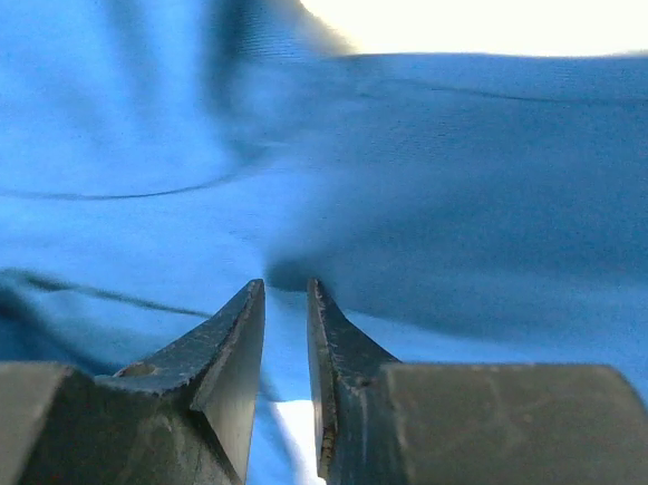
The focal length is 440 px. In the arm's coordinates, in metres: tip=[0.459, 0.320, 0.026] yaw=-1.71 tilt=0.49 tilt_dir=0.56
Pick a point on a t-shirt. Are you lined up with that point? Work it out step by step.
T-shirt: at (103, 106)
Where the gripper would land: (286, 287)
Error right in the picture ≈ -0.058 m
Error up in the picture ≈ 0.060 m
Picture right, in the arm's axes = (cos(yaw), sin(yaw)) = (cos(-1.71), sin(-1.71)) = (-0.139, -0.990)
Picture up, in the arm's axes = (-sin(yaw), cos(yaw)) = (0.990, -0.139)
Move = error right × picture right + error up × picture up = -0.058 × (-0.139, -0.990) + 0.060 × (0.990, -0.139) = (0.067, 0.049) m
Target = tip + move = (0.459, 0.320) + (0.067, 0.049) = (0.526, 0.369) m
Distance to move = √(0.067² + 0.049²) = 0.083 m
Lined up (within 0.02 m)? 0.083 ≥ 0.02, so no
